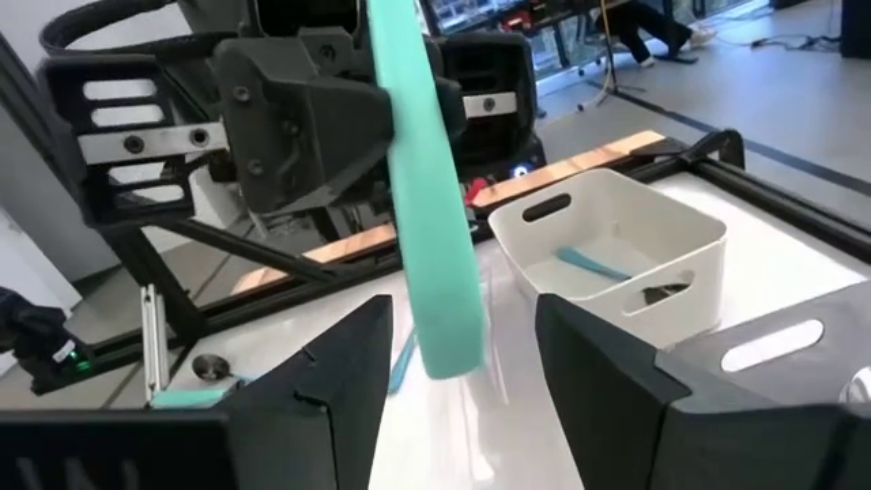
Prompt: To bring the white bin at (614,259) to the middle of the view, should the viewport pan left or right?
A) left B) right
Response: B) right

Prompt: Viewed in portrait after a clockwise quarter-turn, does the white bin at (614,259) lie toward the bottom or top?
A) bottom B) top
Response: A) bottom

